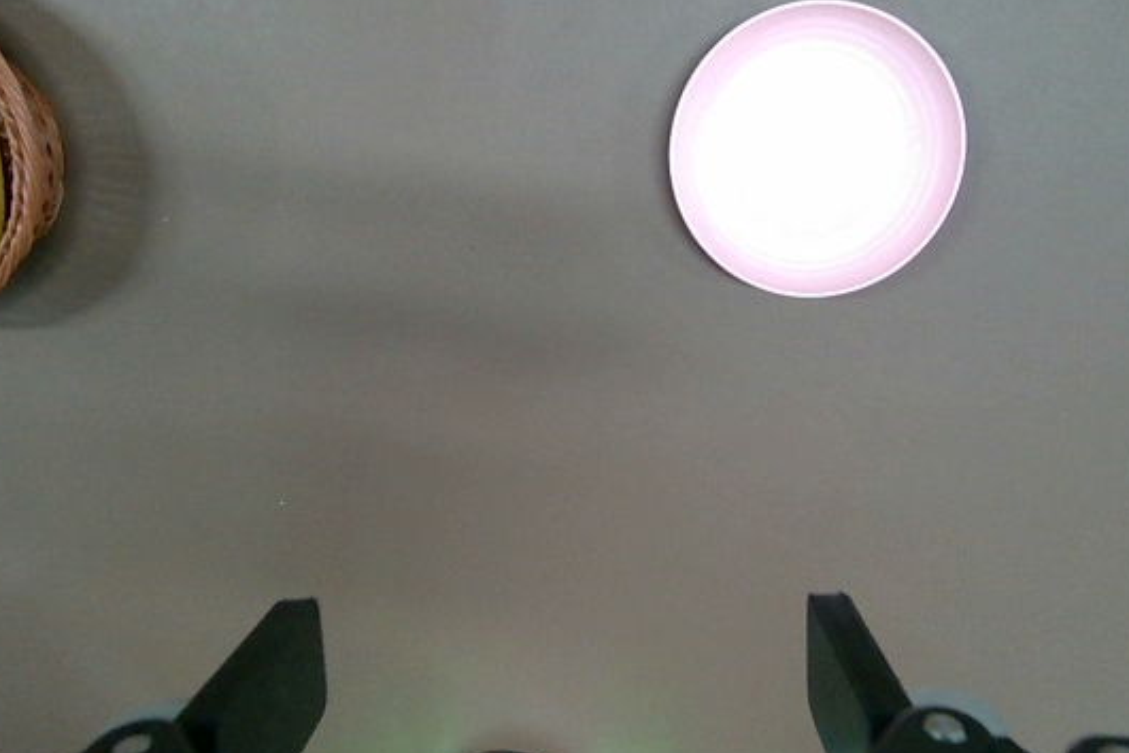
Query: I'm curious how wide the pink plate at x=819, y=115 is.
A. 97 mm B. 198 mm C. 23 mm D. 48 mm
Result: B. 198 mm
